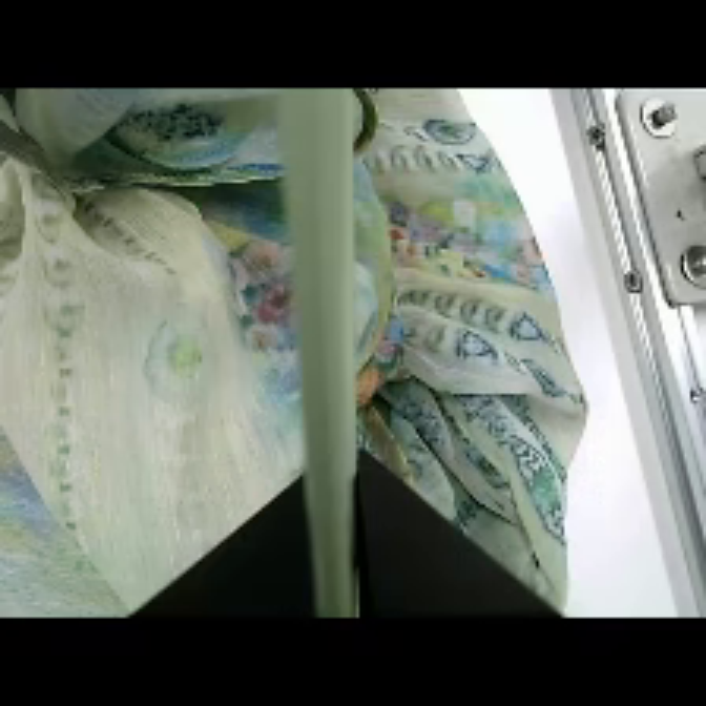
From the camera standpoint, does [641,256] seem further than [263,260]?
Yes

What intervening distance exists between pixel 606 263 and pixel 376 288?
149mm

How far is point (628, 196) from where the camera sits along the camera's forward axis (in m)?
0.342

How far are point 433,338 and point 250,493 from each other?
0.104 m

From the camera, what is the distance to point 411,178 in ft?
0.991

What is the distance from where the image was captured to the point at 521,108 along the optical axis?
342 millimetres

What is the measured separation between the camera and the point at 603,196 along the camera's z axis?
0.344m

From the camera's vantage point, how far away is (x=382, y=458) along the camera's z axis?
257 millimetres

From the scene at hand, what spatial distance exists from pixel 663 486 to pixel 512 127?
0.171m

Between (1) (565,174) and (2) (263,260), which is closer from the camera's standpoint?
(2) (263,260)

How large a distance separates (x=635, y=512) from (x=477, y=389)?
0.105 meters

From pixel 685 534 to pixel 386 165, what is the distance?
20.3 centimetres

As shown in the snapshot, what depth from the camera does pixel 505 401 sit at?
279 mm

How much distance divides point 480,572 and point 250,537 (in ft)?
0.078

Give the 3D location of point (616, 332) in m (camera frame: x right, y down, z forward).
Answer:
(0.126, -0.014, 0.334)

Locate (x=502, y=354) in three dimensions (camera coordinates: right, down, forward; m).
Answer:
(0.063, -0.004, 0.276)

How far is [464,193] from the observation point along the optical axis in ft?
1.013

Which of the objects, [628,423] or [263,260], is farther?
[628,423]

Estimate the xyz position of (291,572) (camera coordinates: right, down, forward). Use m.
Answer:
(-0.004, 0.020, 0.072)

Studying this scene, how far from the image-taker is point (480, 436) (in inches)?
11.04

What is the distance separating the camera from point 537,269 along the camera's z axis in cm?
31.6
